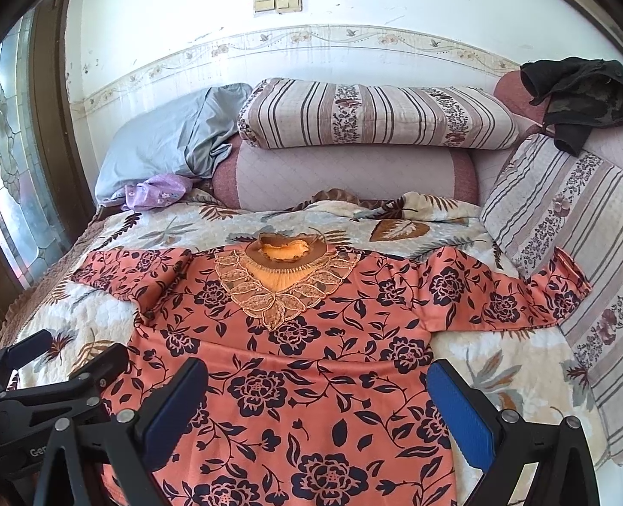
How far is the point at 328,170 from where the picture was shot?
2.207ft

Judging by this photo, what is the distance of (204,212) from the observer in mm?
696

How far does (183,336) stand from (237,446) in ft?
0.57

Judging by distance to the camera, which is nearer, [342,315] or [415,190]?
[342,315]

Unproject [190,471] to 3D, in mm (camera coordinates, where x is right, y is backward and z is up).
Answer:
(-133, -186, -228)

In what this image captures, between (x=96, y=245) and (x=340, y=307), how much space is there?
2.418 feet

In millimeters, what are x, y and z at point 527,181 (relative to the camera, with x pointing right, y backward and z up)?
(511, -455, 189)

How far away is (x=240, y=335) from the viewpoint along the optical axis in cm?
35.9

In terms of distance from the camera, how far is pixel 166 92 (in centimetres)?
79.9

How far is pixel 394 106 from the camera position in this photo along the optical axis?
536 millimetres

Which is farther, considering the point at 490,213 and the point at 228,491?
the point at 490,213

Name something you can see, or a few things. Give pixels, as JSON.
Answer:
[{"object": "striped cushion", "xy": [577, 254]}]

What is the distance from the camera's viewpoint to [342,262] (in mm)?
488

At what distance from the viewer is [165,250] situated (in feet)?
1.69

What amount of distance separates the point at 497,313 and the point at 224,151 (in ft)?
2.60

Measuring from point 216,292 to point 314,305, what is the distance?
6.92 inches

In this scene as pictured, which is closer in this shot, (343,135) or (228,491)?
(228,491)

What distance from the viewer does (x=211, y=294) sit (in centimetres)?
43.5
